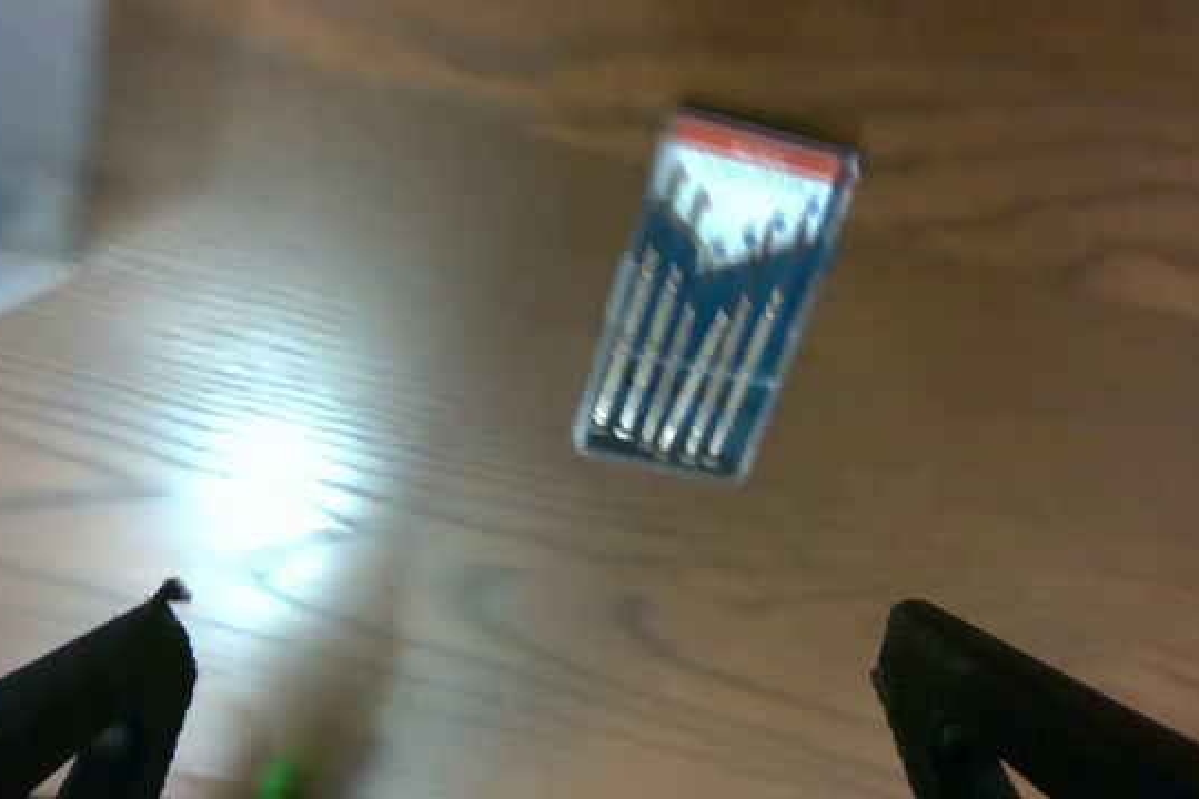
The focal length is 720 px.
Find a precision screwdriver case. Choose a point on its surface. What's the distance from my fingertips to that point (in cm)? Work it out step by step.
Where the fingertips would meet: at (527, 661), depth ≈ 9.5 cm
Precision screwdriver case: at (729, 254), depth ≈ 26.9 cm
Forward = object depth - fingertip depth = 26.9 - 9.5 = 17.4 cm
Right of the fingertips ≈ 7.5 cm
Down from the fingertips ≈ -8.8 cm
Total distance = sqrt(forward^2 + right^2 + down^2) = sqrt(17.4^2 + 7.5^2 + (-8.8)^2) = 20.9 cm
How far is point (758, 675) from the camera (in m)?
0.35
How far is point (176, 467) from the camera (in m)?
0.30
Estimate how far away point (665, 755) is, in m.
0.37
